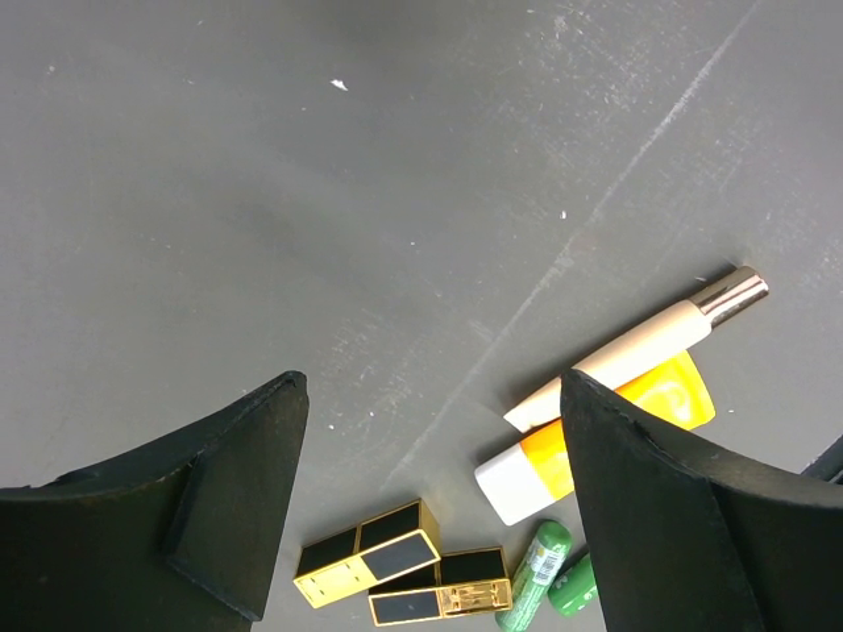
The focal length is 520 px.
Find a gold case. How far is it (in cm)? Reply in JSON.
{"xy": [397, 543], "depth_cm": 25.4}
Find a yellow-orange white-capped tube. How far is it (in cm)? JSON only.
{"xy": [528, 477], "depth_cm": 24.7}
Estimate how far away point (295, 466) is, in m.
0.14
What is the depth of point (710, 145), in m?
0.21
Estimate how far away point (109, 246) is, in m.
0.22
